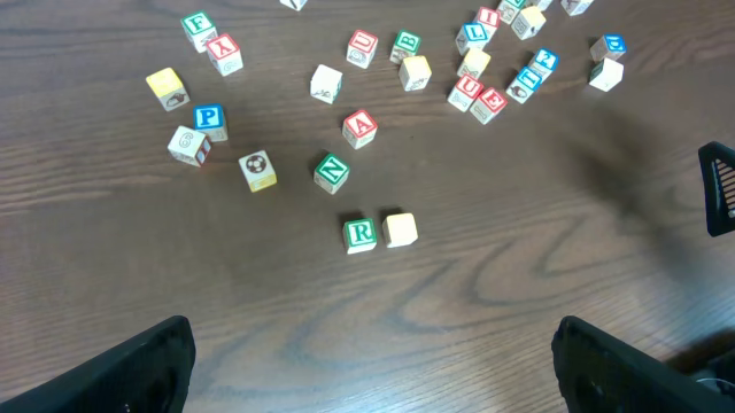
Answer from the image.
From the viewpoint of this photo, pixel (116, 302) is 36.6 centimetres away.
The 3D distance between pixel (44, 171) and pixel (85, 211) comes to 6.5 centimetres.
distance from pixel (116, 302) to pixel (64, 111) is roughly 22.9 centimetres
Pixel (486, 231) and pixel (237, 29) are 41.3 centimetres apart.
